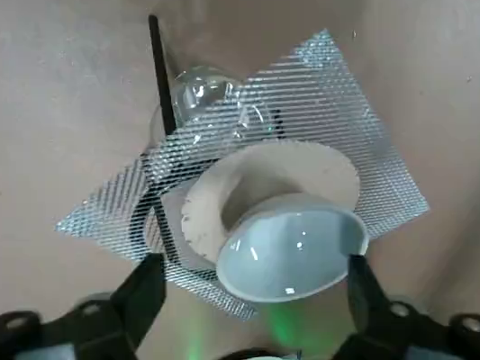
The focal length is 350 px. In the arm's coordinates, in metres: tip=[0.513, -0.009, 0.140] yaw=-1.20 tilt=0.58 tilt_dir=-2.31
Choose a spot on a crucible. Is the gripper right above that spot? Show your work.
Crucible: pixel (289, 253)
Where the gripper would land: (258, 263)
Gap right in the image ≈ 0.013 m
Gap up in the image ≈ 0.011 m
Image right, in the arm's axes = (cos(yaw), sin(yaw)) = (cos(-1.20), sin(-1.20)) = (0.362, -0.932)
Image up, in the arm's axes = (-sin(yaw), cos(yaw)) = (0.932, 0.362)
Move = gap right × image right + gap up × image up = 0.013 × (0.362, -0.932) + 0.011 × (0.932, 0.362) = (0.015, -0.008) m
Goal = tip + move = (0.513, -0.009) + (0.015, -0.008) = (0.528, -0.017) m
Length of the move = √(0.015² + (-0.008)²) = 0.017 m
Lined up (within 0.02 m)? 0.017 < 0.02, so yes
